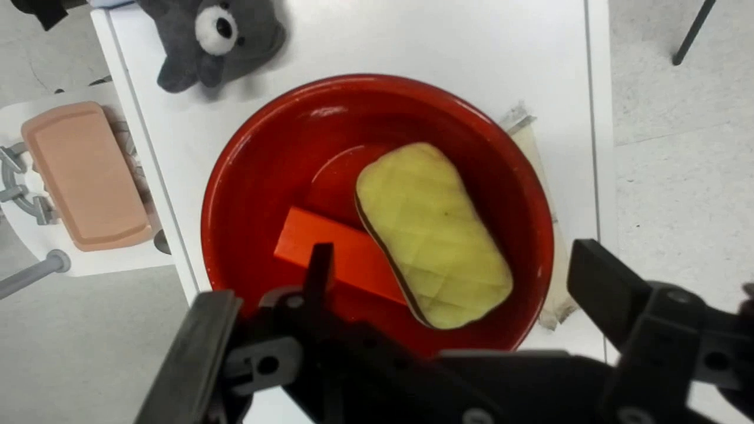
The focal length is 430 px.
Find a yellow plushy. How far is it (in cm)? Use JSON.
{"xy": [432, 235], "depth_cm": 18.8}
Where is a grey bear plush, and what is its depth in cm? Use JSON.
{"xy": [220, 40], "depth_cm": 18.9}
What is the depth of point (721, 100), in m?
0.925
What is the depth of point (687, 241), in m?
1.027
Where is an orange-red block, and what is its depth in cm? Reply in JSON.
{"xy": [366, 265], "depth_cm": 22.8}
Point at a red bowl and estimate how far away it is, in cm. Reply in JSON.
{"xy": [383, 89], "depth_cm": 17.7}
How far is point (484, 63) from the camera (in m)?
0.211
